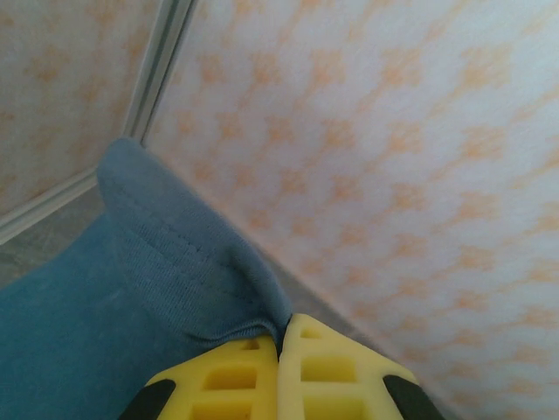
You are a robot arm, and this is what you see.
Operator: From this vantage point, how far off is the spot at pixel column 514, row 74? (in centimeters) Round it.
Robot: 38
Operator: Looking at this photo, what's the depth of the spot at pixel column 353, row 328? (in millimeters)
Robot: 704
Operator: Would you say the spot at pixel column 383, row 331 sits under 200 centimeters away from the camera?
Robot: yes
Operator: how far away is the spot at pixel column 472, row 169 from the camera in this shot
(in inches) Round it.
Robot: 18
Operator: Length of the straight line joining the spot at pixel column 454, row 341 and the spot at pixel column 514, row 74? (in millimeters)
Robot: 476
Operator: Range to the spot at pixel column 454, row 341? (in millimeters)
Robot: 635
